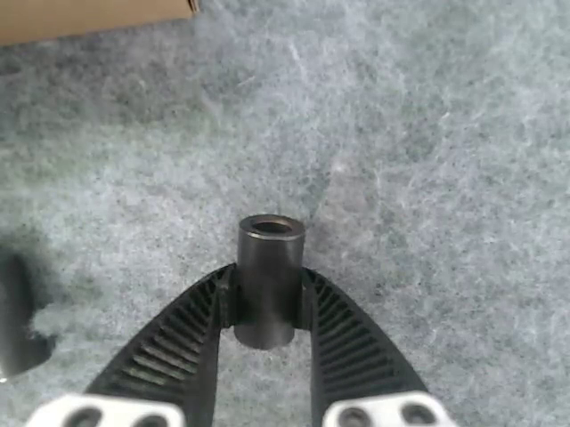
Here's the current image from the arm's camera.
Q1. From this photo, how wide is the dark sleeve?
A1. 0.8 inches

Q2. How long is the dark sleeve physically?
[A] 0.7 inches [B] 7.3 inches [C] 3.3 inches [D] 1.5 inches
A2. D

Q3. Let me know the depth of the dark sleeve.
[A] 2.1 inches [B] 6.0 inches [C] 4.2 inches [D] 3.0 inches
A3. C

